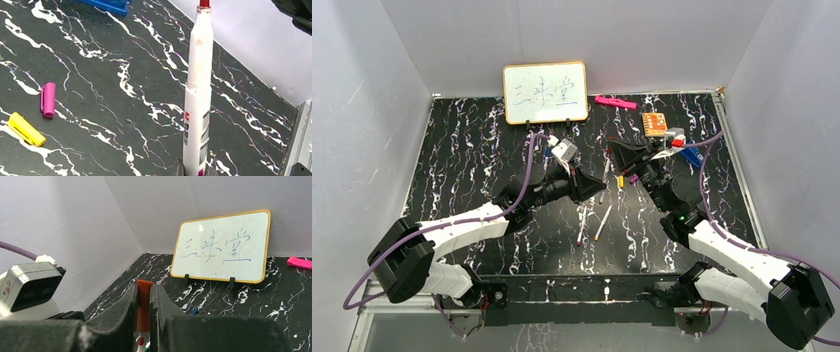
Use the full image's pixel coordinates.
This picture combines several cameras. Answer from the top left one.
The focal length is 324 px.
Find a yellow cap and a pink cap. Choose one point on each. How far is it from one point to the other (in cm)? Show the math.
Yellow cap: at (26, 129), depth ≈ 33.0 cm
Pink cap: at (47, 99), depth ≈ 35.9 cm
Offset in the image plane ≈ 3.5 cm
Depth offset = 35.9 − 33.0 = 2.9 cm
Total distance = √(offset in the image plane² + depth offset²) = √(3.5² + 2.9²) = 4.5 cm
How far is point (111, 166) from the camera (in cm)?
36.9
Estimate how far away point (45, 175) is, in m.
0.325
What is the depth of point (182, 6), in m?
0.630
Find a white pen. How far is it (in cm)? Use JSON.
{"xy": [197, 122], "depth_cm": 12.7}
